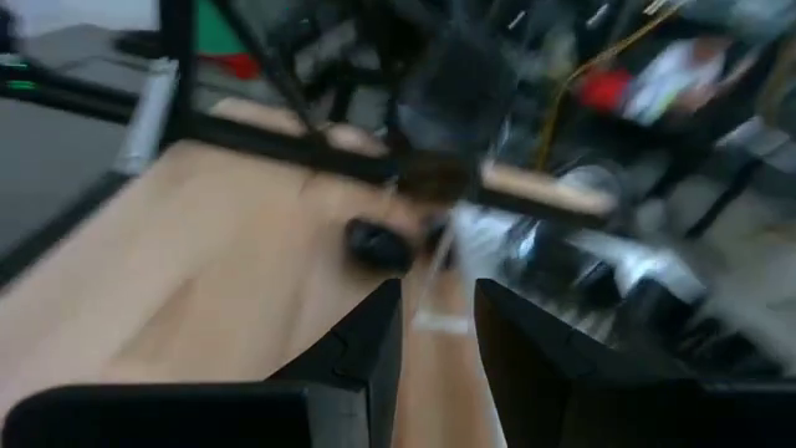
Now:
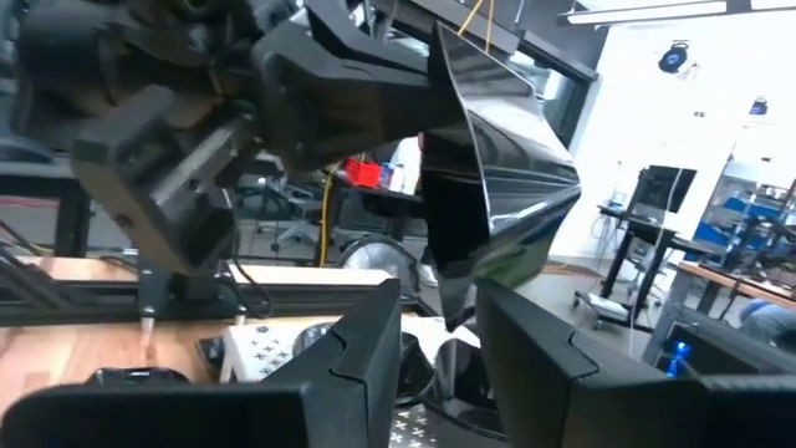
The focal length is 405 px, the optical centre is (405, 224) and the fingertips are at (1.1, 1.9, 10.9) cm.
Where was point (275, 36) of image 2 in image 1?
out of view
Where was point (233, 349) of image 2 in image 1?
[452, 228]
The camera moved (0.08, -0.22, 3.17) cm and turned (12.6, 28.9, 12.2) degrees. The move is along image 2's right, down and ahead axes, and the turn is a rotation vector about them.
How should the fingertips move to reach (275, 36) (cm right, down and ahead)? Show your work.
In image 1: out of view, so can't triangulate
Estimated depth: about 14.4 cm
Right of the camera = (x - centre x) * depth / focal length = (275 - 405) * 14.4 / 405 = -4.6 cm
Down from the camera = (y - centre y) * depth / focal length = (36 - 224) * 14.4 / 405 = -6.7 cm
From the fingertips = (right, down, depth) - fingertips = (-4.6, -6.7, 14.4) - (1.1, 1.9, 10.9) = (-5.7, -8.6, 3.5) cm
Is that point where the fingertips would close? no
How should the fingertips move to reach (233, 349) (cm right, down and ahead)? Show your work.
In image 1: (452, 228)
Lens distortion: small, but the parallax is too slight for a reliable depth
Estimated depth: about 27.9 cm
Right of the camera: about -12.0 cm
Down from the camera: about 8.7 cm
From the fingertips = (right, down, depth) - fingertips = (-12.0, 8.7, 27.9) - (1.1, 1.9, 10.9) = (-13.1, 6.8, 17.0) cm
Is that point where the fingertips would close? no
